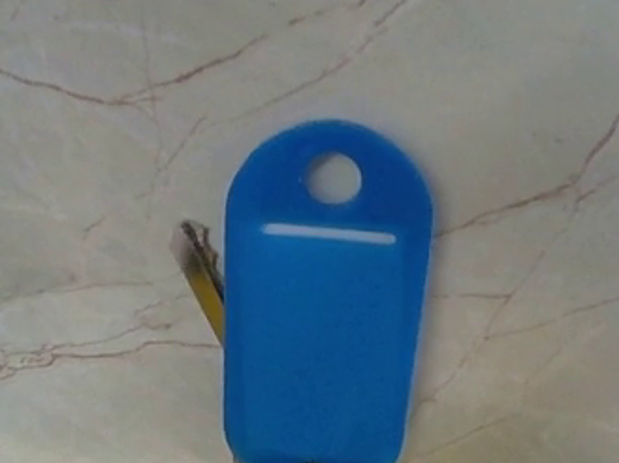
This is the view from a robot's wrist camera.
Estimate, in the real 3D scene, the distance from point (8, 236) to point (567, 443). No need to be exact. Say it as you would aloud.
=> seven centimetres
distance from camera to point (578, 416)? No need to be exact. Say it as you would aloud.
=> nine centimetres
Report the depth value at point (364, 319). No need to be exact. Say it as you would aloud.
=> eight centimetres
Along the viewing direction, how far away is point (149, 247)? No need to be exact. Say it as you would aloud.
=> nine centimetres
How far does the camera sit from point (333, 15)? No need to be exact. Say it as you would aloud.
=> seven centimetres
